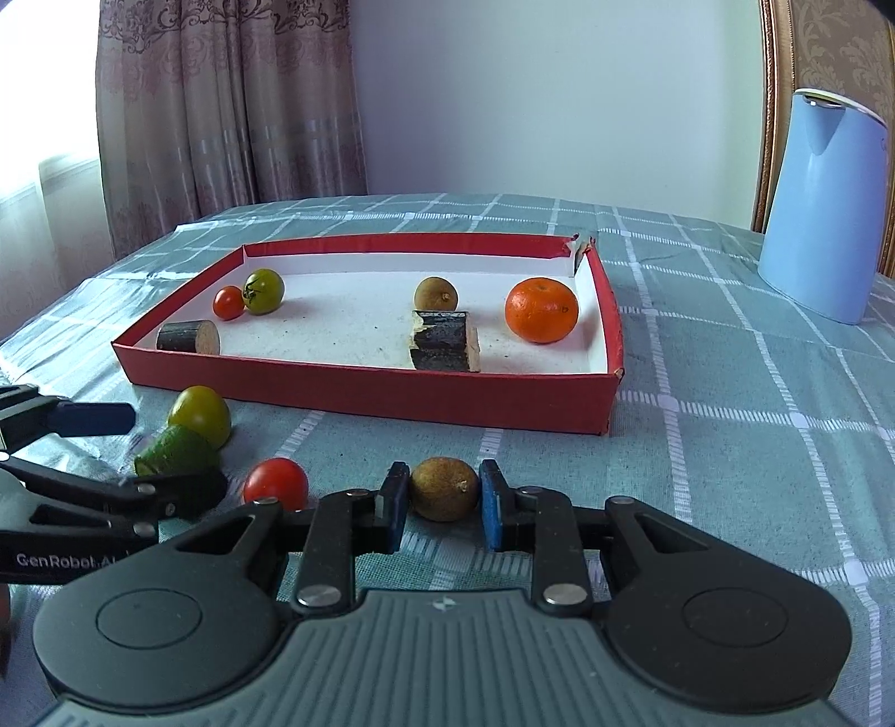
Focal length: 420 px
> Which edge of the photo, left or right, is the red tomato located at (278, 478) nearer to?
Left
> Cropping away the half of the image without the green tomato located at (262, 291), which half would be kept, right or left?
Left
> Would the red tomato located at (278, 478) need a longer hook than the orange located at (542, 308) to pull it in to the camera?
No
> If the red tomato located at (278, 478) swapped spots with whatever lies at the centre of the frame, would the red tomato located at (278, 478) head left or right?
Right
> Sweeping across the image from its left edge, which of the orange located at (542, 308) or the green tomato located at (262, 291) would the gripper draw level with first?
The green tomato
